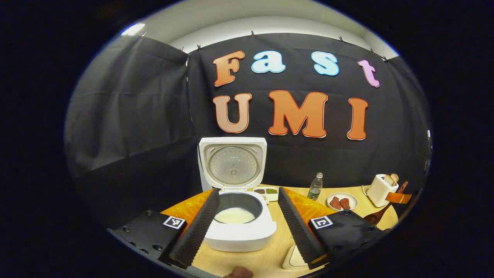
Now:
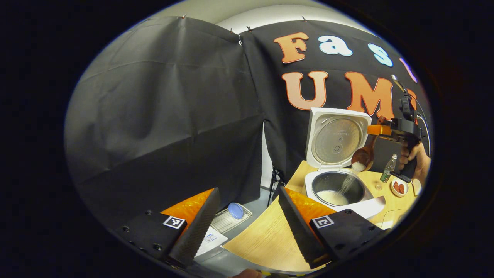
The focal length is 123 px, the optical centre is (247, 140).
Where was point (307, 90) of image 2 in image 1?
[232, 113]
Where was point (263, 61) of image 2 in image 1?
[200, 84]
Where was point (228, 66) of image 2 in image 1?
[164, 91]
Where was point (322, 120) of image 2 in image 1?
[209, 149]
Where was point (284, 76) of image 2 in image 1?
[214, 100]
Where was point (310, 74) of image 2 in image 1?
[236, 97]
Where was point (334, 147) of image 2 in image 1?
[230, 171]
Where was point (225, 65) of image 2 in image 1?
[161, 91]
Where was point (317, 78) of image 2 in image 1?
[241, 101]
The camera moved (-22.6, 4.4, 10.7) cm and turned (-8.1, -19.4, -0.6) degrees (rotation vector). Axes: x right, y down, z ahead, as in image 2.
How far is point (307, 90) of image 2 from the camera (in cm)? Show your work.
Match in image 1: (232, 113)
Lens distortion: too large to triangulate
Depth by eye ≈ 71.0 cm
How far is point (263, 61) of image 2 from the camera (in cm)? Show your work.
Match in image 1: (200, 84)
Lens distortion: too large to triangulate
Depth by eye ≈ 84.0 cm
